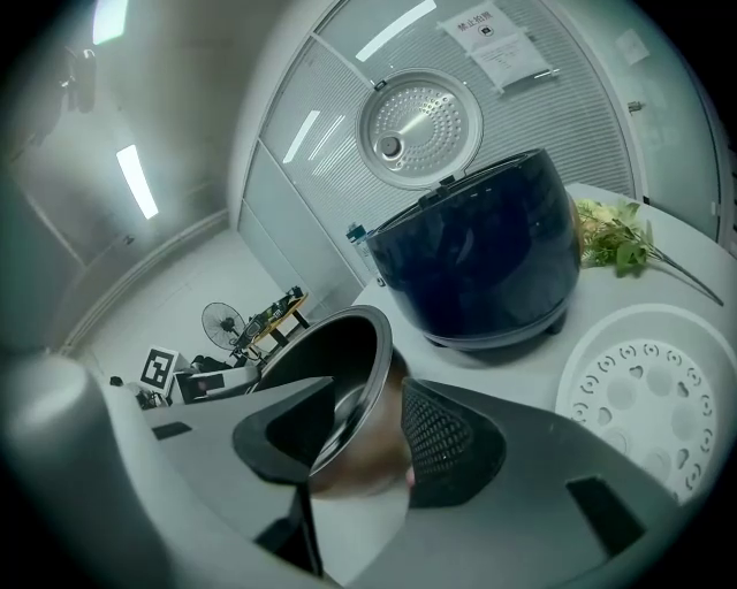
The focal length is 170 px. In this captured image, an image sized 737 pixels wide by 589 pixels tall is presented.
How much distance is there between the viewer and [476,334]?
16.7 cm

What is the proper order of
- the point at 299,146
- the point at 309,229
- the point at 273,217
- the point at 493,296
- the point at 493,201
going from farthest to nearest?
the point at 273,217 → the point at 309,229 → the point at 299,146 → the point at 493,296 → the point at 493,201

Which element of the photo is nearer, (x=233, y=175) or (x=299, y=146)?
(x=299, y=146)

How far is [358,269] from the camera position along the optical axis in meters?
1.711

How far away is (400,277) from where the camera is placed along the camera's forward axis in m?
0.194

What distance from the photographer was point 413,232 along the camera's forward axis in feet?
0.474

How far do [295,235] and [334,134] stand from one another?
1.223 m

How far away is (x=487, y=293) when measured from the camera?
0.138m

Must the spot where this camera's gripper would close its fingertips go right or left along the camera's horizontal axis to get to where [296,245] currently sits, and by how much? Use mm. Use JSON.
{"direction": "left", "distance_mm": 853}

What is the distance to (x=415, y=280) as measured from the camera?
17.7cm

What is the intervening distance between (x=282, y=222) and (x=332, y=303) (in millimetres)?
1252

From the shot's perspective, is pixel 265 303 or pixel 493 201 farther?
pixel 265 303

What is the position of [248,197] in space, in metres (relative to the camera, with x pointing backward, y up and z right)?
(-1.938, 1.318, -1.621)

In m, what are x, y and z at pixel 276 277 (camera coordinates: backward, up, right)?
(-3.045, 0.285, -1.674)

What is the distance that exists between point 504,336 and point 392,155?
0.404 metres

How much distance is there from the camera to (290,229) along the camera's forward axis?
1.884 metres

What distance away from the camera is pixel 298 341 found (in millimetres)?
244

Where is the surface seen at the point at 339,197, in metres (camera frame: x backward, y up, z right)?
(-1.280, 0.768, -0.216)

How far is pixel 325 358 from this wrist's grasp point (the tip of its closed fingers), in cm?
15.9

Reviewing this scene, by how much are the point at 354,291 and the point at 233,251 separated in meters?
2.628

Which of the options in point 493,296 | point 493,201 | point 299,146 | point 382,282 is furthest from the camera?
point 299,146

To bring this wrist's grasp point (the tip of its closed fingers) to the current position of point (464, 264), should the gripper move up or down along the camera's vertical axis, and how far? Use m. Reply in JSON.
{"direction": "up", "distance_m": 0.078}

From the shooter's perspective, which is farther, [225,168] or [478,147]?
[225,168]

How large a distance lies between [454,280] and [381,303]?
0.412 metres

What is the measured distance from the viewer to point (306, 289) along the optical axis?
261.7 cm

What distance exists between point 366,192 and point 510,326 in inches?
49.47

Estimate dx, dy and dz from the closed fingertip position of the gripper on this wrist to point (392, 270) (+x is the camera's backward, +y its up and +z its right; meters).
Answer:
(-0.092, 0.079, 0.037)
